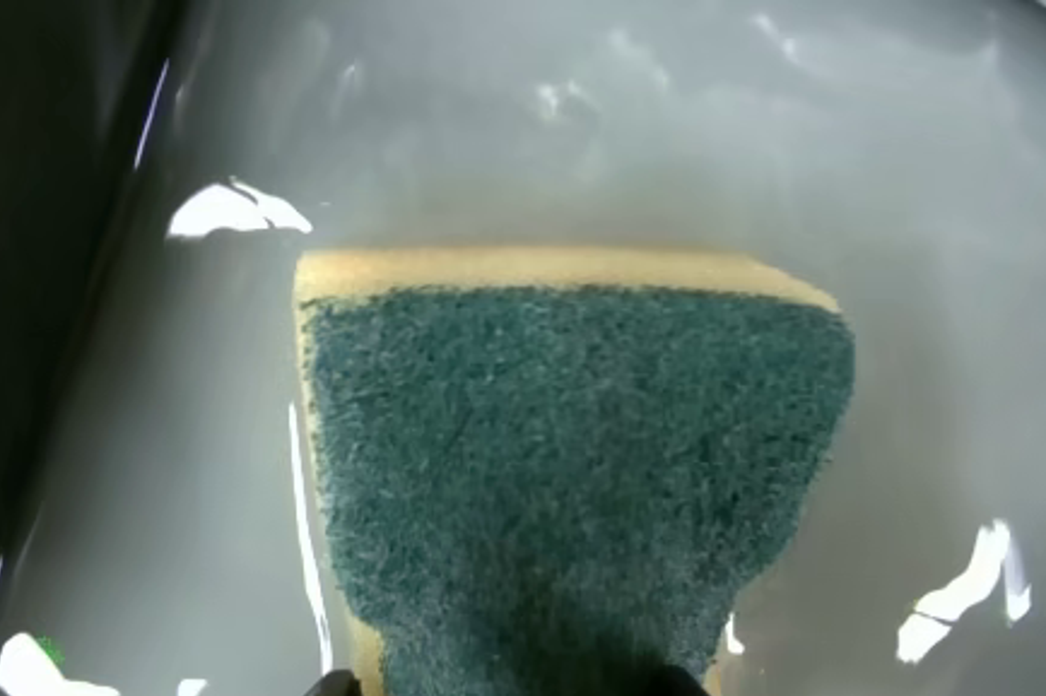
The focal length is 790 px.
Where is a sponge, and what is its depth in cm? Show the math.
Pixel: (574, 398)
Opposite edges: (331, 557), (774, 557)
Apparent size = 774 - 331 = 443 px
Actual size ≈ 4.6 cm
Distance from the camera = focal length × actual size / apparent size = 790 × 4.6 / 443 = 8.2 cm
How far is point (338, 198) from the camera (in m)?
0.095
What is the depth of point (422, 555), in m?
0.079
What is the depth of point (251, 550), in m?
0.104
